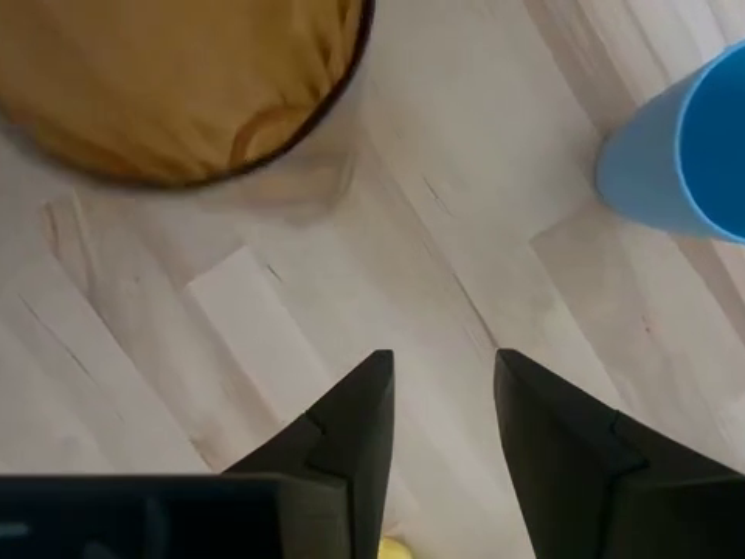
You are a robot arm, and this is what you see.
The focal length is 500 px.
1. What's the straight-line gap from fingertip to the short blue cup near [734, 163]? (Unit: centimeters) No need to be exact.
That's about 23 cm.
